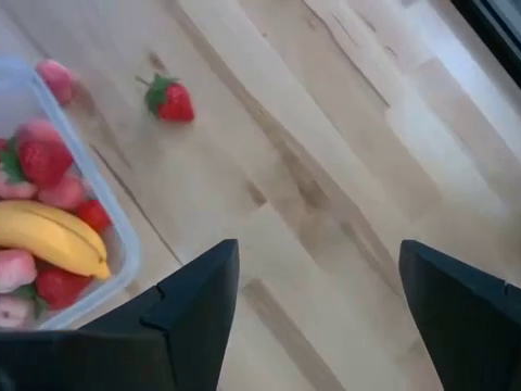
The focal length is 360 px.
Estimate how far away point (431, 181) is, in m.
0.33
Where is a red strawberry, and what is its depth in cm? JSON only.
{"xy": [60, 284], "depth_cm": 23.9}
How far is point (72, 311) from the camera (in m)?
0.21
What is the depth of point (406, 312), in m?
0.30
